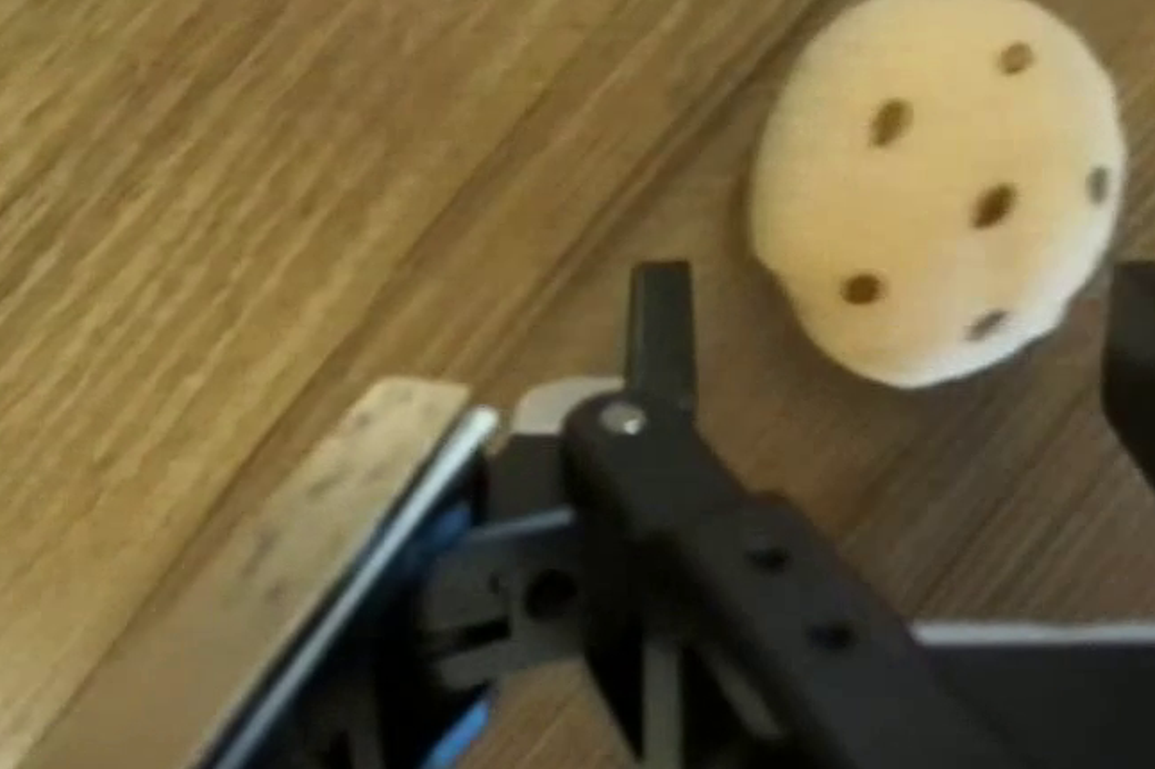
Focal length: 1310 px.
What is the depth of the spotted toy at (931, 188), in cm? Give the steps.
Real span ≈ 5.5 cm
Opposite edges: (830, 359), (1041, 6)
Span in the image = sqrt((1041 - 830)^2 + (359 - 6)^2) = 411 px
Distance from the camera = focal length * real span / span in the image = 1310 * 5.5 / 411 = 17.5 cm
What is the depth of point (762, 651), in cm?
8.6
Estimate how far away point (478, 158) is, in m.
0.181
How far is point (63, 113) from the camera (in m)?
0.167
